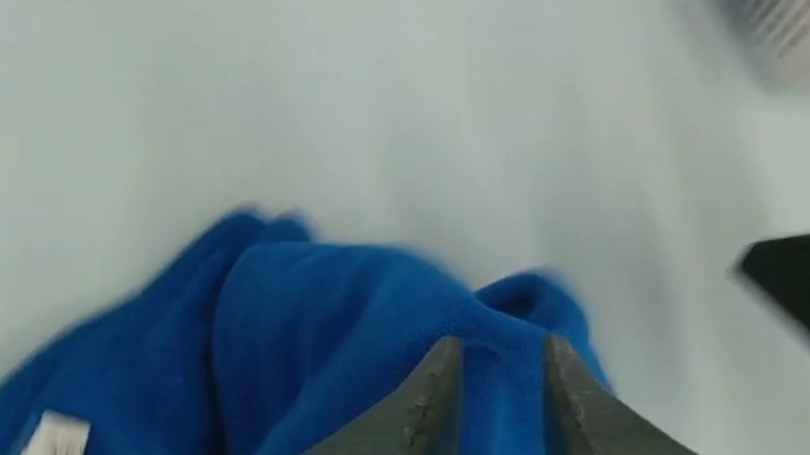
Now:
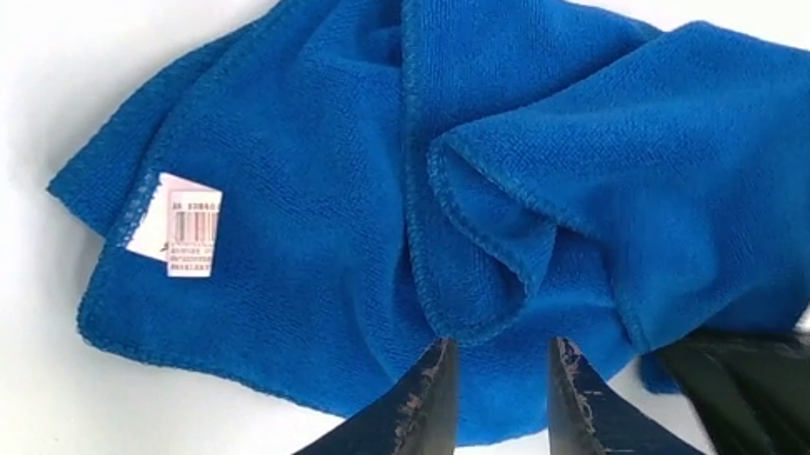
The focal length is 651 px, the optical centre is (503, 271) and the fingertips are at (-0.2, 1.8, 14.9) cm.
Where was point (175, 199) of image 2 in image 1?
[55, 429]
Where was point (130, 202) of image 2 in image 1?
[18, 435]
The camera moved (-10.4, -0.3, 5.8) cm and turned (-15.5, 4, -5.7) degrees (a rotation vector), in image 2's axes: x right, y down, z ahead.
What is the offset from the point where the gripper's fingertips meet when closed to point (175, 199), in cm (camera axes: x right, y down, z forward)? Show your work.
Match in image 1: (55, 429)
Lens distortion: small
With the camera's turn undone = (55, 429) rotated by (15.5, -4, 5.7) degrees = (-11, 205)
Parallax in x = -11 − 175 = -186 px
Pixels from centre = -11 − 503 = -514 px
Depth = (focal length × move right − pixels from centre × move ahead) ÷ parallax = (651 × (-10.4) − (-514) × 5.8) ÷ (-186) = (-6770.4 − (-2981.2)) ÷ (-186) = -3789.2 ÷ (-186) = 20.4 cm
Right of the camera = (x − centre x) × depth ÷ focal length = (175 − 503) × 20.4 ÷ 651 = -10.3 cm
Down from the camera = (y − centre y) × depth ÷ focal length = (199 − 271) × 20.4 ÷ 651 = -2.3 cm
From the fingertips = (right, down, depth) − fingertips = (-10.3, -2.3, 20.4) − (-0.2, 1.8, 14.9) = (-10.1, -4.1, 5.5) cm
If I closed now, would that point be between the fingertips? no
